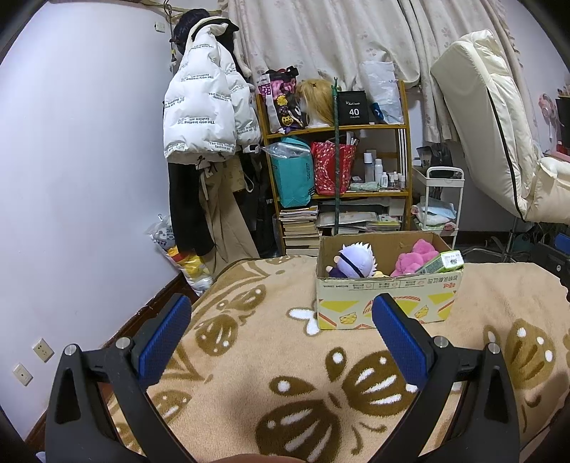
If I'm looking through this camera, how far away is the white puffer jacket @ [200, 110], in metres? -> 0.671 metres
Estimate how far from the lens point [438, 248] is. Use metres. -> 0.349 metres
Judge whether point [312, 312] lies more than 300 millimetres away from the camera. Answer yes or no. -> Yes
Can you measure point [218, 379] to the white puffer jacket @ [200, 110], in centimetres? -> 80.1 centimetres
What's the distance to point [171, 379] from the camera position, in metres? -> 0.275 metres
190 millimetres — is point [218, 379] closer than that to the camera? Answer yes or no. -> No
